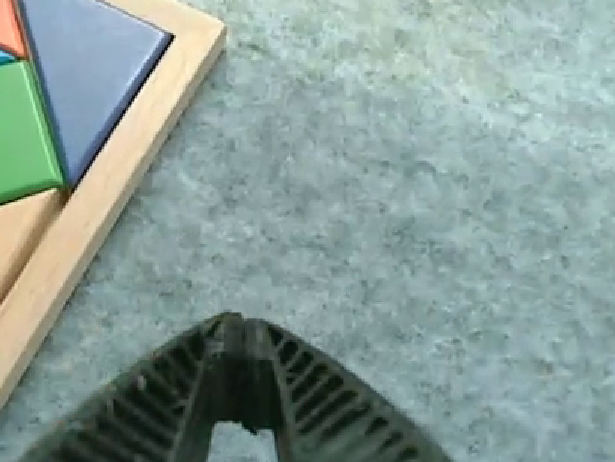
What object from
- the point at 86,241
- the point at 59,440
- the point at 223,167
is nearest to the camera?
the point at 59,440

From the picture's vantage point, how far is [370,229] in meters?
0.17

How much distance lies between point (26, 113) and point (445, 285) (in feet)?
0.36

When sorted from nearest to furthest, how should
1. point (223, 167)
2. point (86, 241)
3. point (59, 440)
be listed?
point (59, 440), point (86, 241), point (223, 167)

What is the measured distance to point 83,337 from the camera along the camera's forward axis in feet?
0.50

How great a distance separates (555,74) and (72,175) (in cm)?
13.7

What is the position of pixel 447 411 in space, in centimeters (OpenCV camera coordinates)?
(3.2, 4.2, 16.1)

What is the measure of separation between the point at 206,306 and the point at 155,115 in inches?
1.90

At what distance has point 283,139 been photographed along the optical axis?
0.581 ft

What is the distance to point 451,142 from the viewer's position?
7.25 inches

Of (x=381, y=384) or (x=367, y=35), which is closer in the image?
(x=381, y=384)

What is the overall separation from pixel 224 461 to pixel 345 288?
0.05 metres

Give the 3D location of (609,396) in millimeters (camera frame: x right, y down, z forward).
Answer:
(73, 40, 168)

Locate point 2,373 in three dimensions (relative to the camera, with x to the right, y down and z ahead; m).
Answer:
(-0.063, 0.030, 0.141)

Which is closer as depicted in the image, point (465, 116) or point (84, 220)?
point (84, 220)

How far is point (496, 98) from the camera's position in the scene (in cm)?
19.1

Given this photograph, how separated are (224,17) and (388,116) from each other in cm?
5.4

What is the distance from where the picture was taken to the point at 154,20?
173 millimetres

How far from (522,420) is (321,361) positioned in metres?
0.07

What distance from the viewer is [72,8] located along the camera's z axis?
170 mm

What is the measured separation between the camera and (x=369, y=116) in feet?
0.60

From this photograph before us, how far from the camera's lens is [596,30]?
20.5cm

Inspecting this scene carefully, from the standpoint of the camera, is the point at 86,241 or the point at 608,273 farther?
the point at 608,273
